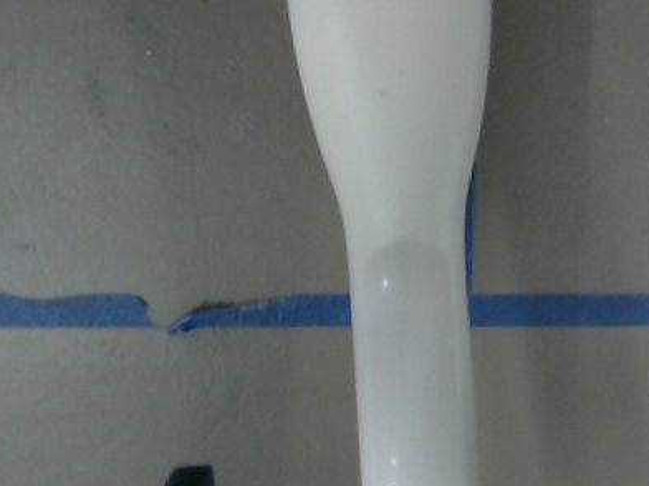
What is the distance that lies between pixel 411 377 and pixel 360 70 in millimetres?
58

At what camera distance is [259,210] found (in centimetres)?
20.5

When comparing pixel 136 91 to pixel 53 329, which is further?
pixel 53 329

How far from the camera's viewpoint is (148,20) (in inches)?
7.48

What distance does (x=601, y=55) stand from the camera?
18.6cm

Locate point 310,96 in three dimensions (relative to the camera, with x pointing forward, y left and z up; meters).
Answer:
(0.142, 0.003, 0.027)

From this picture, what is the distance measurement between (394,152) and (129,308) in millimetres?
107

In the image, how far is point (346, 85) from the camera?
13.8 centimetres

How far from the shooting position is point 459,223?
144 millimetres

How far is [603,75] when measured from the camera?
0.19 metres

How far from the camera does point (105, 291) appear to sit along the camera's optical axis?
21.5 cm

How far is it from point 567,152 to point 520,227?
0.076 feet

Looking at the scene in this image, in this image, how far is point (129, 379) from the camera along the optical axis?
0.22 m

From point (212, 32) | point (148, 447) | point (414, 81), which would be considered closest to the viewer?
point (414, 81)

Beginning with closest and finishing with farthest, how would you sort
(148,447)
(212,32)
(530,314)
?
1. (212,32)
2. (530,314)
3. (148,447)

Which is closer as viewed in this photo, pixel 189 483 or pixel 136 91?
pixel 189 483

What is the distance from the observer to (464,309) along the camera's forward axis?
5.78 inches

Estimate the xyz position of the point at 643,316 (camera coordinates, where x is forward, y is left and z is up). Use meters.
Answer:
(0.209, -0.089, -0.021)

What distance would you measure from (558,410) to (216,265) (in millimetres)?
106

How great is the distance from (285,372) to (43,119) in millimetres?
93

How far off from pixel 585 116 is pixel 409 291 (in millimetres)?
80

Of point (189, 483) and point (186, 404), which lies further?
point (186, 404)

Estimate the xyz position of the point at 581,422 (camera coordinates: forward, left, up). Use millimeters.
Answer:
(221, -75, -52)
